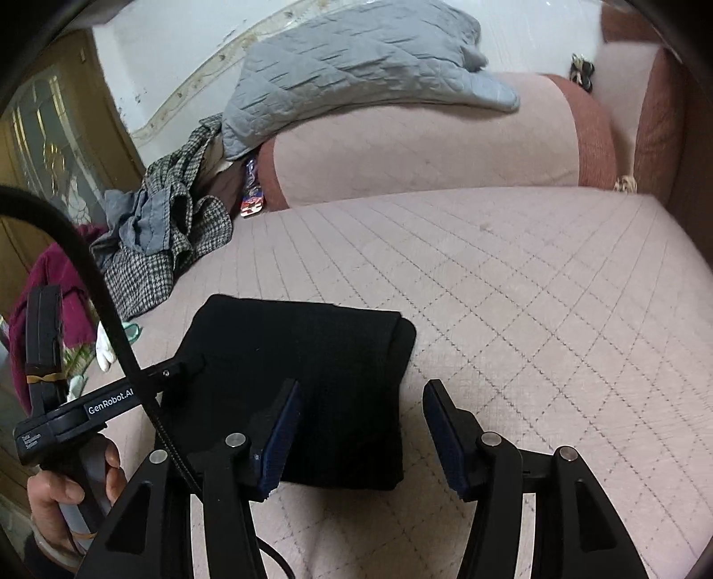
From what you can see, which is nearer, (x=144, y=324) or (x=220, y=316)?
(x=220, y=316)

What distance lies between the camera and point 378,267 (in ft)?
1.006

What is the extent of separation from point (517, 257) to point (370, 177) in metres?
0.346

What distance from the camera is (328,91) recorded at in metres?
0.393

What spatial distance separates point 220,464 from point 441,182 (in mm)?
512

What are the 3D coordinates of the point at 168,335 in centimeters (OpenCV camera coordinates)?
(-29.3, 2.9, 35.6)

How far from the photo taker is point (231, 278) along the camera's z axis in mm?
409

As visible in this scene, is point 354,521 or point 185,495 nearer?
point 185,495

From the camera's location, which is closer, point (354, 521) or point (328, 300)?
point (354, 521)

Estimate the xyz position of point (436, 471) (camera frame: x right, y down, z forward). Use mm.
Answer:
(49, 97, 147)

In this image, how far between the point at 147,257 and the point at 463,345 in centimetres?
59.3

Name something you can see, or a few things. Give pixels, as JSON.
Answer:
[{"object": "pants", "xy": [303, 369]}]

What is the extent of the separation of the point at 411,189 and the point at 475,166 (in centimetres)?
13.2

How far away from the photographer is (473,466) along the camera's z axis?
6.8 centimetres

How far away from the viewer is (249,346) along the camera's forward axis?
20.5 centimetres

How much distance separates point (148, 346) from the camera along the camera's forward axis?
1.166ft

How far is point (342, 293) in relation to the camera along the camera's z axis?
0.296 meters

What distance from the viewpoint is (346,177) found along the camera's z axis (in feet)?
1.656
